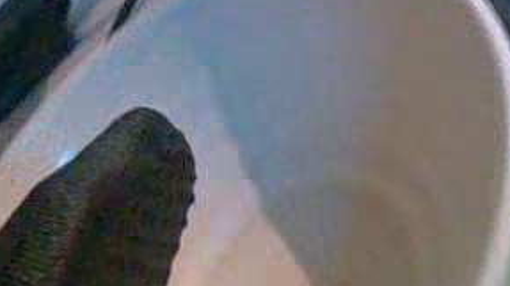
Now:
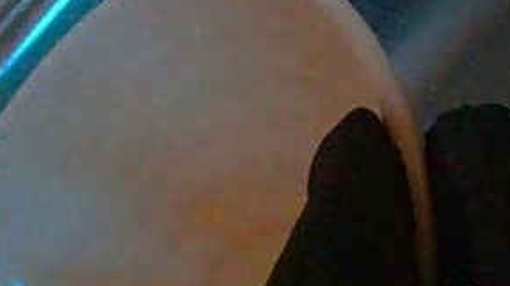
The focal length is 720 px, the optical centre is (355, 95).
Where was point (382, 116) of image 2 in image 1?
on the gripper
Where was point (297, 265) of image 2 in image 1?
on the gripper
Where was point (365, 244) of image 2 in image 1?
on the gripper
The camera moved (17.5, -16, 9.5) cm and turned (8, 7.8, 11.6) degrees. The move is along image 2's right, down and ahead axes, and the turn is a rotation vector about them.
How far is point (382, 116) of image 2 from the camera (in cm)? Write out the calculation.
Match in image 1: it moves with the camera, so can't triangulate
Estimated depth ≈ 9.0 cm
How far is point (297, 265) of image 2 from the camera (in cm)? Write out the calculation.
Match in image 1: it moves with the camera, so can't triangulate
Estimated depth ≈ 6.9 cm
